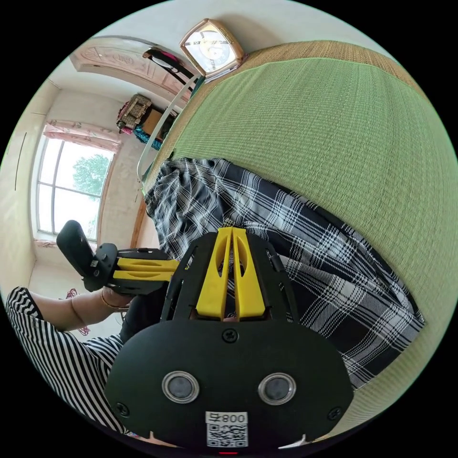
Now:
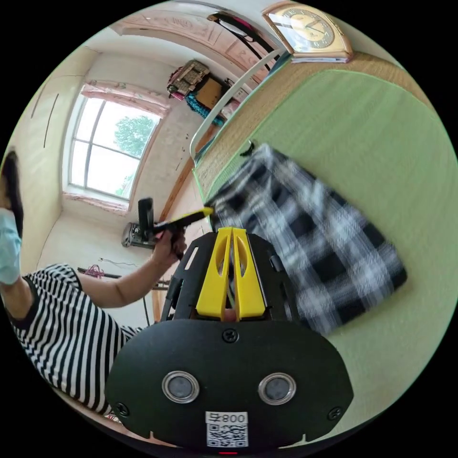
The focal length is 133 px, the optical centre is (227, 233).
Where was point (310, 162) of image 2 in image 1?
[196, 152]
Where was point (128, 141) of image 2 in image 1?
[86, 183]
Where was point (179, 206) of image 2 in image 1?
[144, 237]
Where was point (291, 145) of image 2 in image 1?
[189, 148]
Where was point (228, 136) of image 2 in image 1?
[161, 157]
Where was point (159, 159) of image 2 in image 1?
[117, 194]
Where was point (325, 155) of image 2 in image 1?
[203, 144]
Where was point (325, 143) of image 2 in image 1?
[204, 137]
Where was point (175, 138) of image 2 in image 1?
[130, 171]
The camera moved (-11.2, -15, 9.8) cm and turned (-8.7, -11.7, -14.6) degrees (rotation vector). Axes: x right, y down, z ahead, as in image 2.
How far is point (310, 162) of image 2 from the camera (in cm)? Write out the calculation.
Match in image 1: (196, 152)
Lens distortion: too large to triangulate
Depth by eye ≈ 19.8 cm
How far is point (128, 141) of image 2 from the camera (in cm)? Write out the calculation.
Match in image 1: (86, 183)
Lens distortion: too large to triangulate
Depth by eye ≈ 181.2 cm
